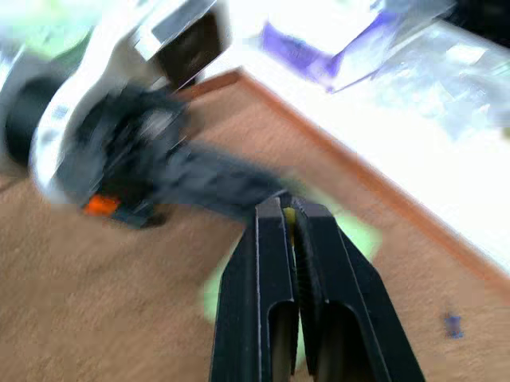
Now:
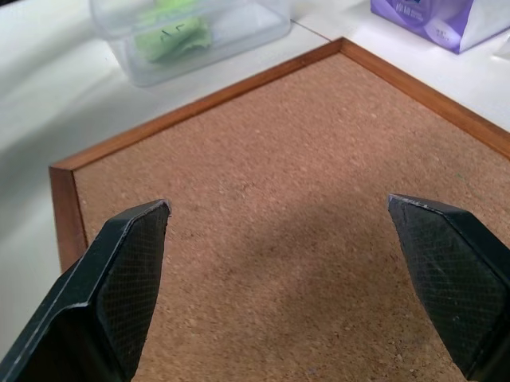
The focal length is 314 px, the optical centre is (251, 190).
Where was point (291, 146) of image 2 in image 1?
hidden
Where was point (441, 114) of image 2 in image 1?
[325, 147]
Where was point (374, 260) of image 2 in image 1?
hidden
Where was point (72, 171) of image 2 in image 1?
out of view
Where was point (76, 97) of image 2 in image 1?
out of view
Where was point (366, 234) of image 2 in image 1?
hidden
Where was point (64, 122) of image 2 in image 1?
out of view
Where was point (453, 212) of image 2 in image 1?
on the gripper
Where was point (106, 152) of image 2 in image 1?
out of view
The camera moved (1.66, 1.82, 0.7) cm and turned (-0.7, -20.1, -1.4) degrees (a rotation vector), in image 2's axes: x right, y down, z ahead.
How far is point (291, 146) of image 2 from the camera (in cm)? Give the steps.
In image 1: hidden, so can't triangulate
Estimated depth ~ 23.6 cm
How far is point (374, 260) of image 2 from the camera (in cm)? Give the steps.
In image 1: hidden, so can't triangulate
Estimated depth ~ 17.1 cm
